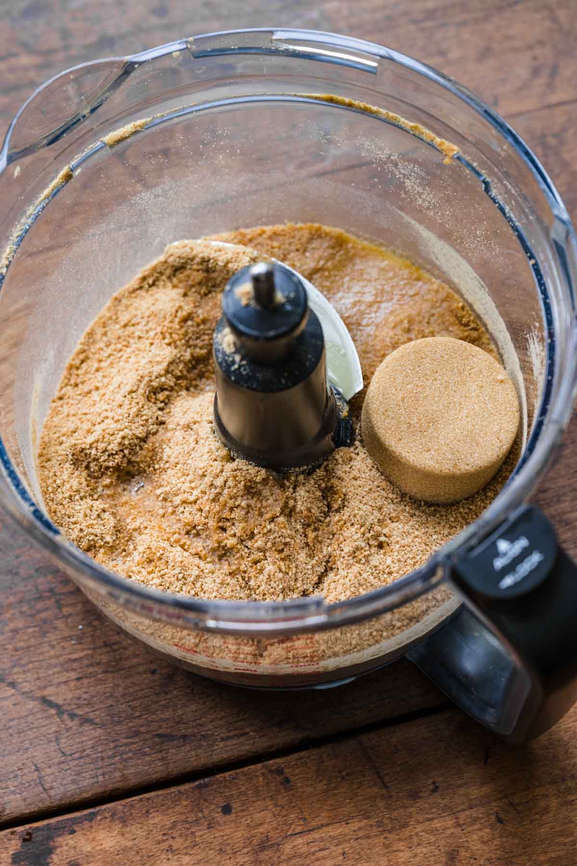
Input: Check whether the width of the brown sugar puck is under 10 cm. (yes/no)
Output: Yes
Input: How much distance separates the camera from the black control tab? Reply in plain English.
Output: The camera is separated from the black control tab by 38.5 cm.
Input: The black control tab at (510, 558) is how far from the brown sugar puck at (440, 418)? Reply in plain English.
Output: distance from the brown sugar puck at (440, 418) to the black control tab at (510, 558) is roughly 8.9 cm
